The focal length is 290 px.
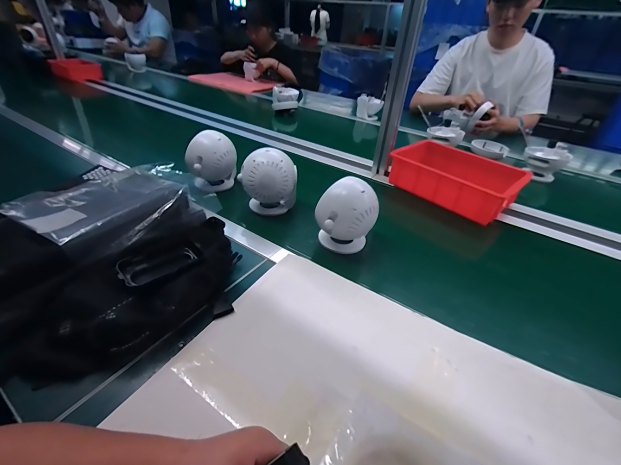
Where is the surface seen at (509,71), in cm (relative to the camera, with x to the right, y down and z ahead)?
(83.2, -67.4, 123.1)

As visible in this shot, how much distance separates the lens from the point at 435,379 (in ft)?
1.197

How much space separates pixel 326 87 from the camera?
8.179 feet

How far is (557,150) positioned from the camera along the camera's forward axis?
0.863 meters

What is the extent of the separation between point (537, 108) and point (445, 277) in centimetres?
100.3

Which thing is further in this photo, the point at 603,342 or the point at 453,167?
the point at 453,167

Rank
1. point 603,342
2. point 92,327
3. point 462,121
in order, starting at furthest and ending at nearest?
1. point 462,121
2. point 603,342
3. point 92,327

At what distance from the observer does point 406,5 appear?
62.3 cm

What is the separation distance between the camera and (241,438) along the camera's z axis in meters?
0.244

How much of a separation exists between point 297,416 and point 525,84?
1530 mm

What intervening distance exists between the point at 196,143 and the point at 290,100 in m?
0.785

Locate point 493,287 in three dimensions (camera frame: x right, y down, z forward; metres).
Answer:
(0.444, 0.133, 0.716)

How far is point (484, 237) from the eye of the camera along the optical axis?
72.1 centimetres

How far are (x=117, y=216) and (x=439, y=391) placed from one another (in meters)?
0.492

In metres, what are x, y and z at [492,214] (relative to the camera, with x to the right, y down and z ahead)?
(0.403, -0.040, 0.654)

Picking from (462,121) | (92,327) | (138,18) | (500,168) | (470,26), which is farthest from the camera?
(138,18)

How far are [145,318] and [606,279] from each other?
0.833m

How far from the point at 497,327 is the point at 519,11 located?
1225 mm

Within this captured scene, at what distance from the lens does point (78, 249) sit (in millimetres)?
391

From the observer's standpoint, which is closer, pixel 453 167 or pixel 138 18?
pixel 453 167

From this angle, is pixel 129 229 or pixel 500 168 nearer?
pixel 129 229

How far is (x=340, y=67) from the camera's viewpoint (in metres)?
2.352

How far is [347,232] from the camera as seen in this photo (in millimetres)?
514
